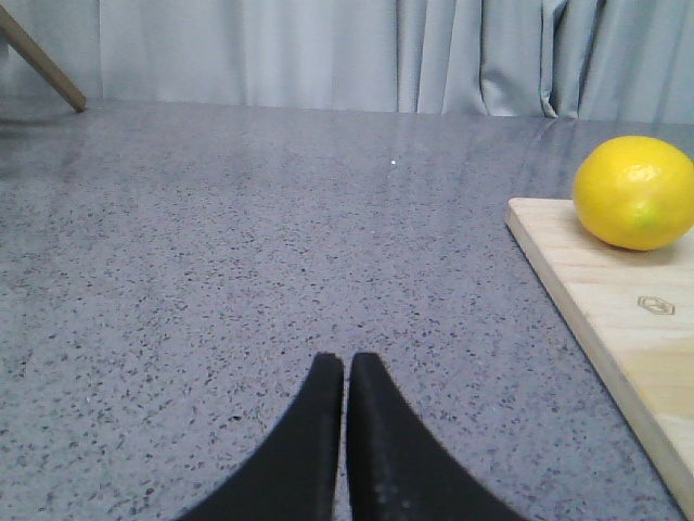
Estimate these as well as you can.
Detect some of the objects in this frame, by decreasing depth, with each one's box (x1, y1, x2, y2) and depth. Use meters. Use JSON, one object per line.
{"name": "yellow fruit", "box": [573, 136, 694, 251], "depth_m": 0.291}
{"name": "wooden cutting board", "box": [506, 199, 694, 521], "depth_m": 0.263}

